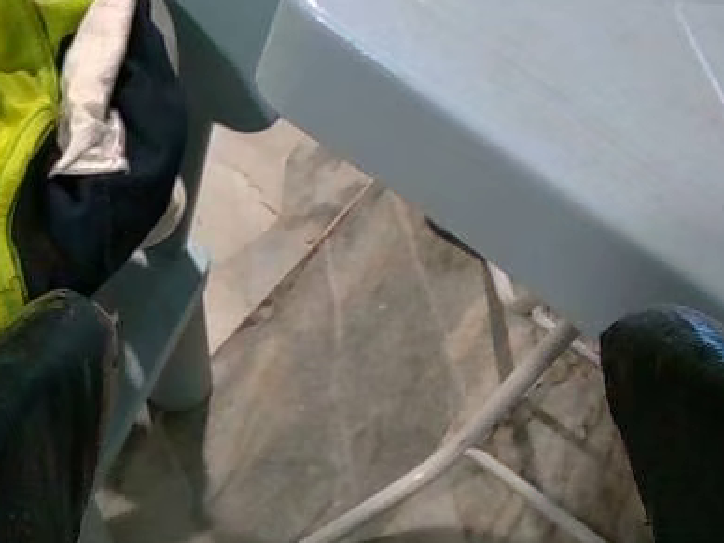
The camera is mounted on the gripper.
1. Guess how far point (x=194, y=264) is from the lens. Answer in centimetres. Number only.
76.1
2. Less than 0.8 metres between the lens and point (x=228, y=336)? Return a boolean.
false
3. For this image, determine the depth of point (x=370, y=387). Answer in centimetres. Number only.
106.2
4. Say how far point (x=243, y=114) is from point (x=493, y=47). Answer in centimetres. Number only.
36.8
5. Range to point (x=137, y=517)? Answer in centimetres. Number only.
87.8
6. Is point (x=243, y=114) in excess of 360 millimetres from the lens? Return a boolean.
true
